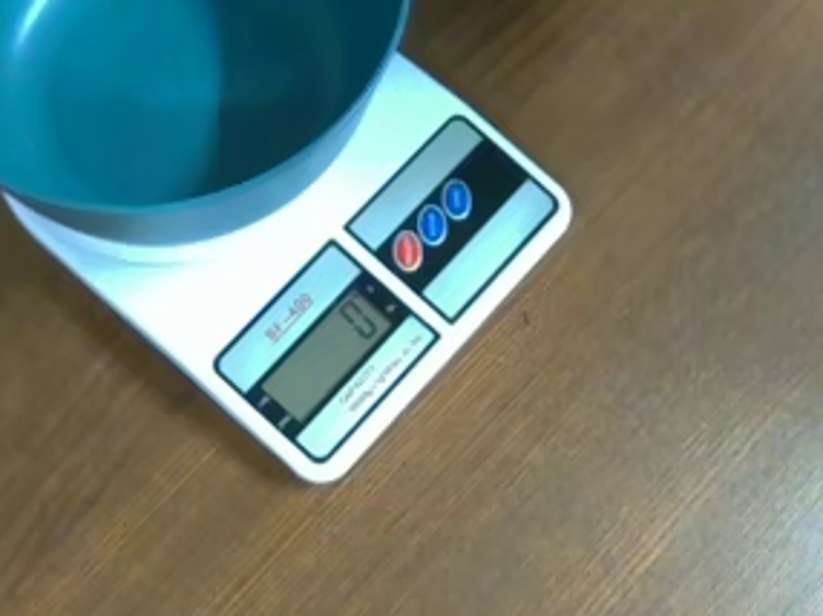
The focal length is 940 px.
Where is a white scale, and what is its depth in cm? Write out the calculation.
Pixel: (315, 309)
Endpoints: (165, 352), (420, 70)
Span in the image = √((420 − 165)² + (352 − 70)²) = 380 px
True span ≈ 15.2 cm
Depth = focal length × true span ÷ span in the image = 940 × 15.2 ÷ 380 = 37.6 cm
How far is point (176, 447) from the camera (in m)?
0.359
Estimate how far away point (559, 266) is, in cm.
37.5
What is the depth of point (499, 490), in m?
0.353
